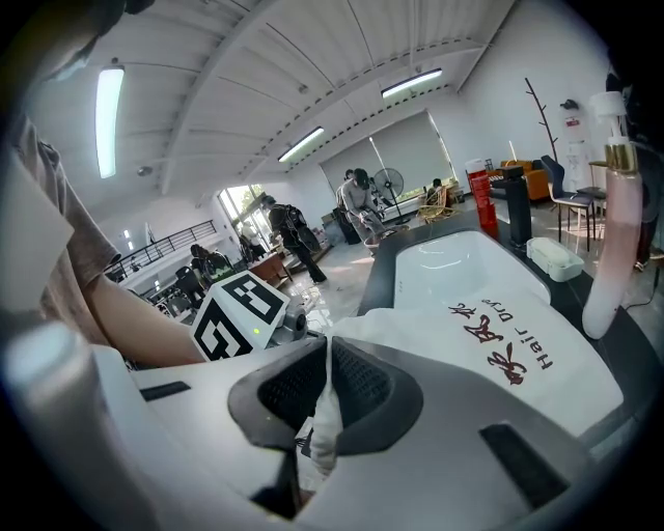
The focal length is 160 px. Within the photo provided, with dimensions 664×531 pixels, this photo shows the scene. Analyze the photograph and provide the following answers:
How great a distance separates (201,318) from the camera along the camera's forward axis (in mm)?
103

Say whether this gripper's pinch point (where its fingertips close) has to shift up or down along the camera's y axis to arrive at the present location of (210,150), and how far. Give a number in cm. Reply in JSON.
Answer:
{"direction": "up", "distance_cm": 196.6}

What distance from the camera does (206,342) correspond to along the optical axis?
100mm

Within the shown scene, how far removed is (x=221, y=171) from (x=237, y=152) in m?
0.638

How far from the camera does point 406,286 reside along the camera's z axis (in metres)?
0.373

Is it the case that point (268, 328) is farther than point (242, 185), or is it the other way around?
point (242, 185)

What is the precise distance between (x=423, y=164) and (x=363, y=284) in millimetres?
3872

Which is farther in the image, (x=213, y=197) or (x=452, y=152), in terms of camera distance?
(x=213, y=197)

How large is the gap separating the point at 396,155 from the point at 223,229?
20.779 ft

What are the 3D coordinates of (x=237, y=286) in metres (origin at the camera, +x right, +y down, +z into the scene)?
(-0.084, 0.022, 0.127)

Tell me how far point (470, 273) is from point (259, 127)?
11.246 feet

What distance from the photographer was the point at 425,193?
367.9cm

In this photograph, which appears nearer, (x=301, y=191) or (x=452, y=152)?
(x=452, y=152)

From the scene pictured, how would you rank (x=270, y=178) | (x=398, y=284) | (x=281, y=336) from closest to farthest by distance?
(x=281, y=336)
(x=398, y=284)
(x=270, y=178)

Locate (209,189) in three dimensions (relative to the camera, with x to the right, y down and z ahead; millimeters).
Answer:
(-2715, -1614, 2780)

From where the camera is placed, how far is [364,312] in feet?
1.124

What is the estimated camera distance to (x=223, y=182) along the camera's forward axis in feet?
9.967

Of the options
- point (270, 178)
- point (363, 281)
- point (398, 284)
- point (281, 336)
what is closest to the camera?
point (281, 336)

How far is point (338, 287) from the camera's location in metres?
2.312

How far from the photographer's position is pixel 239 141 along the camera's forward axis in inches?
86.77

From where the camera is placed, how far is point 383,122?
329.6cm

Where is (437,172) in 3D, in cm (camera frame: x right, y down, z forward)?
(288.1, -242.2, 343.7)

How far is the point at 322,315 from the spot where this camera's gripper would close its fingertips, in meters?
1.850

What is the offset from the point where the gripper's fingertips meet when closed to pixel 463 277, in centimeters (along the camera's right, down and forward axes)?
(32.4, -1.5, 20.4)

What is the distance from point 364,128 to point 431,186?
96.33 inches

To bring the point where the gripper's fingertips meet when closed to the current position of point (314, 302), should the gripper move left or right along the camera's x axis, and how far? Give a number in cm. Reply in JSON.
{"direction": "left", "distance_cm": 23.0}

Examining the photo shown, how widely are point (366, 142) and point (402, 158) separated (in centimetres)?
107.2
